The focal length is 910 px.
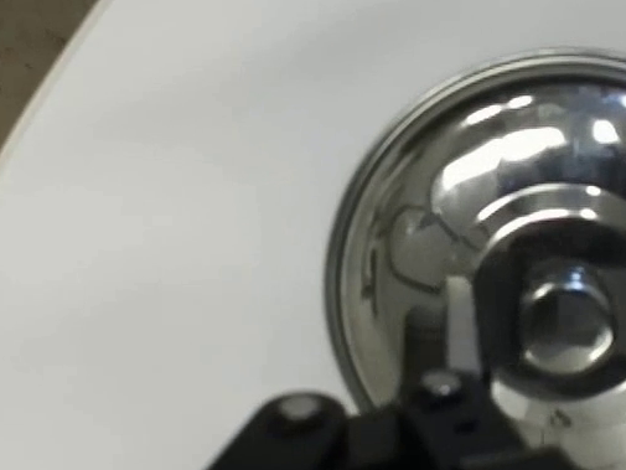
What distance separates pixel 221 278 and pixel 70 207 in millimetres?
36

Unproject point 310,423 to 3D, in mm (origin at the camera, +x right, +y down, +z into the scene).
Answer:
(0, 24, 117)

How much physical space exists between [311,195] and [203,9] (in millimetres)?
43

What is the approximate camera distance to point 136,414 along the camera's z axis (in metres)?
0.209

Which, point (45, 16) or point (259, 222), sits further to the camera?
point (45, 16)

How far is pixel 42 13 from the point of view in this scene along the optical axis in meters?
1.035

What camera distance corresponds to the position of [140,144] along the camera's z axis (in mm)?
198

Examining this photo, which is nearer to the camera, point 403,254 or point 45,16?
point 403,254

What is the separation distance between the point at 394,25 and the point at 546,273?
57 millimetres

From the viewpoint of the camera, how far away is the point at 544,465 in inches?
3.96

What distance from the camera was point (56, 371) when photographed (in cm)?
21.3

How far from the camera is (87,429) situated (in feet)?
0.699

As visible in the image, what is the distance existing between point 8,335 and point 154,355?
0.112 feet

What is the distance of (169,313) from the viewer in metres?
0.203

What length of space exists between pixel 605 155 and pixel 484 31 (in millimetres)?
34

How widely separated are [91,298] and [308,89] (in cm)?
6.7

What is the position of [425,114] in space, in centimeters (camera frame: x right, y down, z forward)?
(2.2, -2.4, 17.7)

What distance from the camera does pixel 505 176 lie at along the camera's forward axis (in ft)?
0.563

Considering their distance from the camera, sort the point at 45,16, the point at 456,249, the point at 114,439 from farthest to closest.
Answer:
1. the point at 45,16
2. the point at 114,439
3. the point at 456,249

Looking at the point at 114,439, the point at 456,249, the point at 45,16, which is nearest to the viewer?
the point at 456,249

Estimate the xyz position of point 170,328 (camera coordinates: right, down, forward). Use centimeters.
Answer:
(-3.0, 2.0, 20.3)

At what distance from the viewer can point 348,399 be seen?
7.60 inches

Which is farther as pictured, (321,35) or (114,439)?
(114,439)
